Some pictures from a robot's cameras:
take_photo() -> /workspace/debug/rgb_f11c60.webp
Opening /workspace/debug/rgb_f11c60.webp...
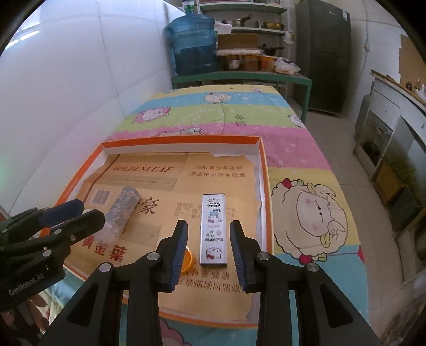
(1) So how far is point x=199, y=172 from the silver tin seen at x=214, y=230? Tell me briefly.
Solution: They're about 95 mm apart.
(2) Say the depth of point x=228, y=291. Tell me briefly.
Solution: It's roughly 123 mm from the lens.
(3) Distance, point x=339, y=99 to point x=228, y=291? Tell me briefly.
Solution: I get 2267 mm.
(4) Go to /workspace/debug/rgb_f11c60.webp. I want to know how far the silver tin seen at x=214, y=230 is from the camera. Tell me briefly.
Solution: The camera is 153 mm from the silver tin seen at x=214, y=230.
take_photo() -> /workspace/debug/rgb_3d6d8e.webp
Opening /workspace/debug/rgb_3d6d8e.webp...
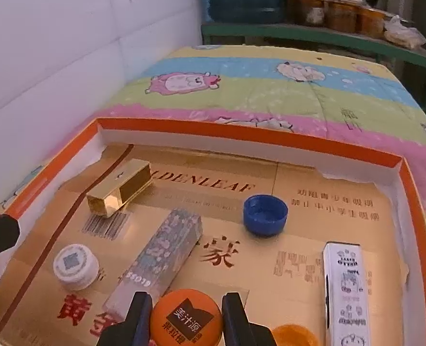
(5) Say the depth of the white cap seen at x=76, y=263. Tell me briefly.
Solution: Maybe 166 mm.
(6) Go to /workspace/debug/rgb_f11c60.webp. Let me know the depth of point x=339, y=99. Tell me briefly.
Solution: The camera is 1340 mm from point x=339, y=99.
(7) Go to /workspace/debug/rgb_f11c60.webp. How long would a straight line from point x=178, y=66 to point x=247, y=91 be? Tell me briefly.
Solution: Looks like 558 mm.
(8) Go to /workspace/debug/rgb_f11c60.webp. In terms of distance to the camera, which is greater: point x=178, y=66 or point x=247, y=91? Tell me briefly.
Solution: point x=178, y=66
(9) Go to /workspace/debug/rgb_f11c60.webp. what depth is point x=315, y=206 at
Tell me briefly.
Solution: Close to 173 mm.
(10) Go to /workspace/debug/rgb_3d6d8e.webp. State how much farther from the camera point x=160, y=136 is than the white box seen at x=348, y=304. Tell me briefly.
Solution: The gap is 143 mm.
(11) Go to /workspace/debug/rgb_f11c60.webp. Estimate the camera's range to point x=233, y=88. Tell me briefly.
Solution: Approximately 522 mm.
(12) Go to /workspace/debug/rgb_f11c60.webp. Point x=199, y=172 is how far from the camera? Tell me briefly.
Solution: Depth: 225 mm.
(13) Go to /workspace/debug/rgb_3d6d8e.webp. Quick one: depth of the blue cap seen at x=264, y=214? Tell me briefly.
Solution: About 200 mm.
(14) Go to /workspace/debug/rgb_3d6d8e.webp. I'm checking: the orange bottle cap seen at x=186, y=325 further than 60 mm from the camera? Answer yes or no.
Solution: Yes
